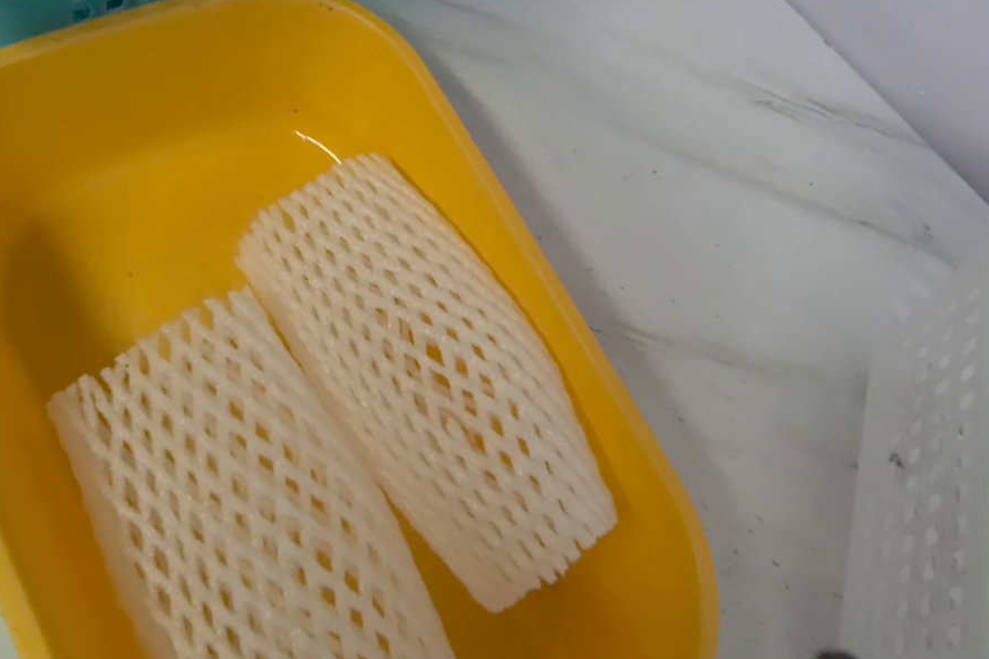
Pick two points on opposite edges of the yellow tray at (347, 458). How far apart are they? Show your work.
True size ≈ 16.7 cm
Endpoints: (0, 608), (601, 349)
Size in pixels = √((601 − 0)² + (608 − 349)²) = 654 px
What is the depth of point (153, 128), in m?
0.264
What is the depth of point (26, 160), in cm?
23.7
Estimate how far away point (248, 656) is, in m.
0.189
